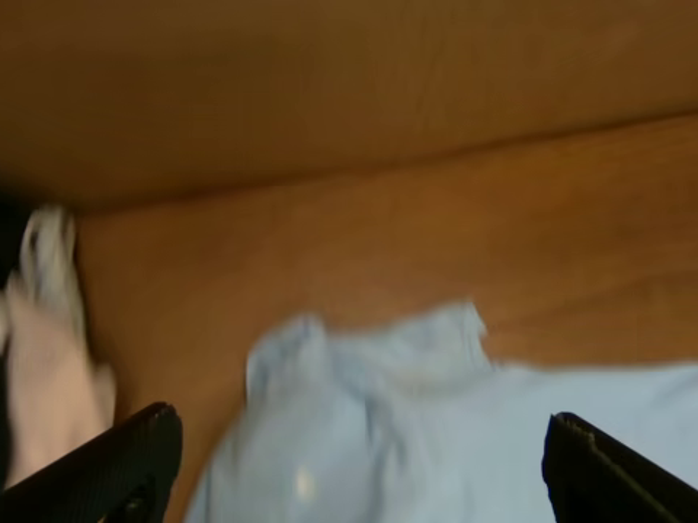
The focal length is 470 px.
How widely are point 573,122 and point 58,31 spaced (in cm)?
41.1

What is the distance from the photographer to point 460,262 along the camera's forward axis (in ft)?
1.287

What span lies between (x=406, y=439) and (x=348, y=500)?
0.056 meters

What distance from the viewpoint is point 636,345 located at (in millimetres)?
370

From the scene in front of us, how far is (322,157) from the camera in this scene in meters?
0.393

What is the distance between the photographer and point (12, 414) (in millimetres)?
247

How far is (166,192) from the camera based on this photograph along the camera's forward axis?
1.274 feet

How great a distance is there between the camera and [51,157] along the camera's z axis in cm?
31.7

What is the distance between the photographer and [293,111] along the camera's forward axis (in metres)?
0.328

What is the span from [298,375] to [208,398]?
6.5cm

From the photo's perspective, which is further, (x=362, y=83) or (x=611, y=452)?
(x=362, y=83)

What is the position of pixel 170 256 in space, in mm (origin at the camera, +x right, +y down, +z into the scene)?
(-141, -4, 379)

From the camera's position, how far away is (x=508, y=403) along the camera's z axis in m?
0.345

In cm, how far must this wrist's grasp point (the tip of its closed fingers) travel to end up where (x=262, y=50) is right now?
23.9

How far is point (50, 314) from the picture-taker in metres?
0.279

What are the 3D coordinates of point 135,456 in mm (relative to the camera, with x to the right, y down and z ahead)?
(-35, 32, 79)

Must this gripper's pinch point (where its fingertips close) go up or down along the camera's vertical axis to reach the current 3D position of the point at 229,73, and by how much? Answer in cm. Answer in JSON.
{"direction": "up", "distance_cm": 14.5}

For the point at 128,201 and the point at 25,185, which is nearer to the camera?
the point at 25,185

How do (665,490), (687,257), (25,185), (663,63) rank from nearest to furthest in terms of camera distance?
(665,490) < (25,185) < (663,63) < (687,257)

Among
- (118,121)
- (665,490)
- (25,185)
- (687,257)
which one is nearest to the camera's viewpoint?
(665,490)

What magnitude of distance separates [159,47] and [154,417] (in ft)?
0.752

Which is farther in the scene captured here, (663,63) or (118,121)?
(663,63)

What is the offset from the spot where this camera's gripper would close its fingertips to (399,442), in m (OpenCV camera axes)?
(0.033, 0.093, 0.235)

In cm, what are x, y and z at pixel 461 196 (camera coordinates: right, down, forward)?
(10.1, -5.8, 42.0)

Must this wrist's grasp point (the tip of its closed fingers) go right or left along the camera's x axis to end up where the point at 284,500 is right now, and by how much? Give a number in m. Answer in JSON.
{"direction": "left", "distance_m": 0.045}

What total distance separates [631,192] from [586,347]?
169 mm

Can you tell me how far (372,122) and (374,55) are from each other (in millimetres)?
71
